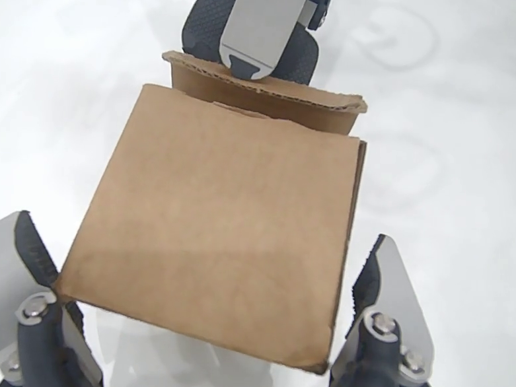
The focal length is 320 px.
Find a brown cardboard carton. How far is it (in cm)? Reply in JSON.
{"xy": [233, 185], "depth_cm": 10.3}
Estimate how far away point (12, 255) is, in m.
0.081
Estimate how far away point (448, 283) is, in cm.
17.5
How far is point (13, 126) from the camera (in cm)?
20.4
